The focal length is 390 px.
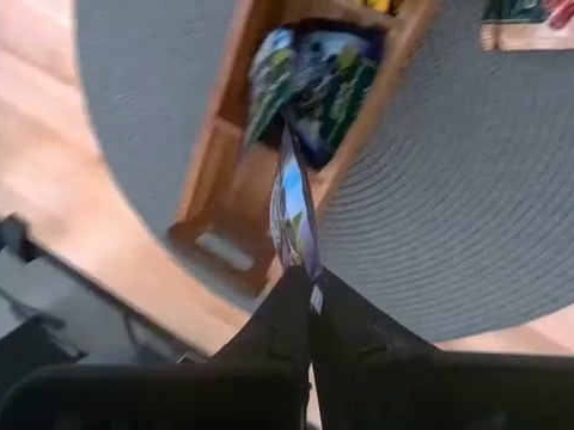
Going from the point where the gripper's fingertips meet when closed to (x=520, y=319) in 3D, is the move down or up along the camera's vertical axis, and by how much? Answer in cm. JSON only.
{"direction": "down", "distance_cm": 4.4}

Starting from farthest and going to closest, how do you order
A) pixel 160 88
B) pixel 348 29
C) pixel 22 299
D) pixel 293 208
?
pixel 22 299 → pixel 160 88 → pixel 348 29 → pixel 293 208

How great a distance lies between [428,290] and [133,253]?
0.26 metres

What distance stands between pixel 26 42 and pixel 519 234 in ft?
1.24

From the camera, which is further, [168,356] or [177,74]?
[168,356]

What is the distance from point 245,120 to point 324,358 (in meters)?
0.15

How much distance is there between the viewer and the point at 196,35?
0.796 feet

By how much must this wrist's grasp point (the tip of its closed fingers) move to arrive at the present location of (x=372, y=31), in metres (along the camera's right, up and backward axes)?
(0.032, 0.099, -0.060)

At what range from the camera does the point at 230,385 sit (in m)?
0.03

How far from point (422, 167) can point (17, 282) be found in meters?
2.50

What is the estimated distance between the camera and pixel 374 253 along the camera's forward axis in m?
0.26

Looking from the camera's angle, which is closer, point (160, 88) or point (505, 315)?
point (505, 315)

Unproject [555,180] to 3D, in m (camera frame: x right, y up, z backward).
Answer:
(0.136, 0.017, -0.202)

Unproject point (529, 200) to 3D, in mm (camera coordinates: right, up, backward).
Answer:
(128, 8, -210)

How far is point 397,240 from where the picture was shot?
249 mm

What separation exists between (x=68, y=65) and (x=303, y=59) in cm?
20.8

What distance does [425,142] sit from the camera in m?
0.22

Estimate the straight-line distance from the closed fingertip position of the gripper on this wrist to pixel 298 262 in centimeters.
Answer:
0.8

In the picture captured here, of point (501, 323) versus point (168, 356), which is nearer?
point (501, 323)

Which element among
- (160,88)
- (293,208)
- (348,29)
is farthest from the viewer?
(160,88)

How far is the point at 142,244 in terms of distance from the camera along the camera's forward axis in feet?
1.13

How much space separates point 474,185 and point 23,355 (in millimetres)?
2444

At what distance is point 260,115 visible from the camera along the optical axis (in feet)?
0.61

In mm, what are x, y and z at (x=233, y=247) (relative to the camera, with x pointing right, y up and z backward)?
(-36, -22, -261)

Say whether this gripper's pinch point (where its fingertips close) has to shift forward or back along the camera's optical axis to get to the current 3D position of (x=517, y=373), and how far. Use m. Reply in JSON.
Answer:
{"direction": "back", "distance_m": 0.073}

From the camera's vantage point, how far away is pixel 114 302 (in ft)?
1.31

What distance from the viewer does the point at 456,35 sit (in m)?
0.19
